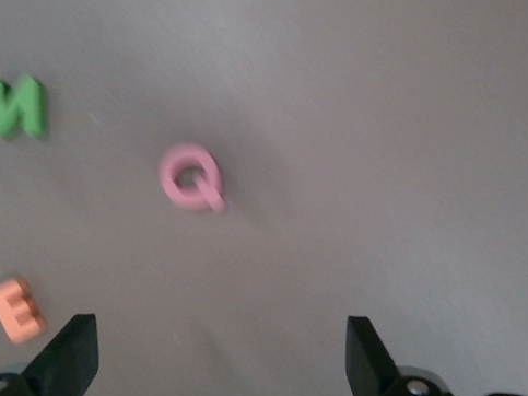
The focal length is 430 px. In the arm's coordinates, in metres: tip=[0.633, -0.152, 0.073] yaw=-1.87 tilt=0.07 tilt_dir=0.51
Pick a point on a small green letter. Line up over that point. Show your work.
Small green letter: pixel (15, 106)
Where the gripper would land: (237, 282)
Error right in the picture ≈ -0.123 m
Error up in the picture ≈ 0.103 m
Picture right, in the arm's axes = (cos(yaw), sin(yaw)) = (cos(-1.87), sin(-1.87)) = (-0.295, -0.956)
Picture up, in the arm's axes = (-sin(yaw), cos(yaw)) = (0.956, -0.295)
Move = error right × picture right + error up × picture up = -0.123 × (-0.295, -0.956) + 0.103 × (0.956, -0.295) = (0.135, 0.087) m
Goal = tip + move = (0.633, -0.152) + (0.135, 0.087) = (0.768, -0.065) m
Distance to move = √(0.135² + 0.087²) = 0.161 m
Lined up to begin with (within 0.02 m)? 0.161 ≥ 0.02, so no
